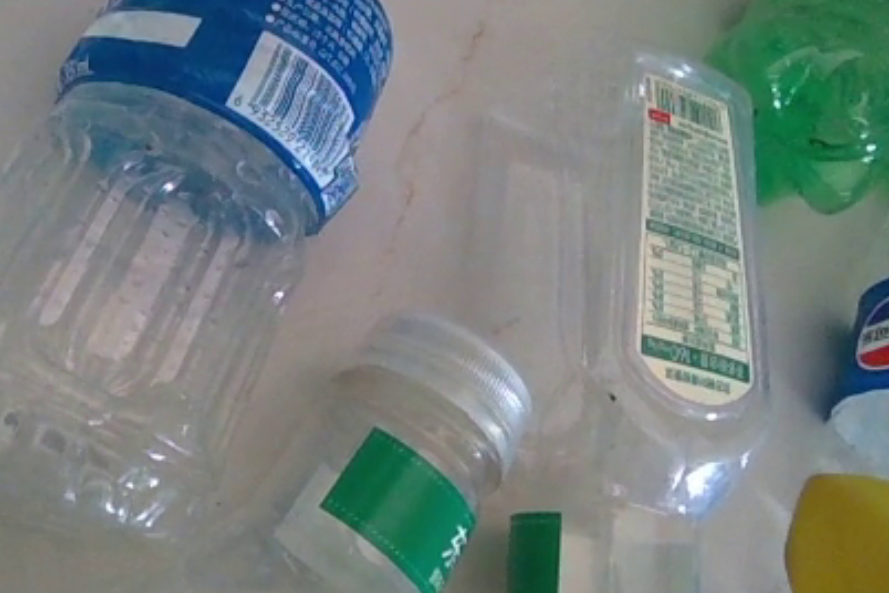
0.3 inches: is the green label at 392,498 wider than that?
yes

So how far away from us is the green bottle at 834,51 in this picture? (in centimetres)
24.7

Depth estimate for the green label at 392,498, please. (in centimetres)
15.5

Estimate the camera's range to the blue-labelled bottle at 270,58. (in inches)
6.4

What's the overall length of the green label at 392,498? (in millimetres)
28

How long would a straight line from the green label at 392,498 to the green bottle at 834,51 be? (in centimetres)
18.7

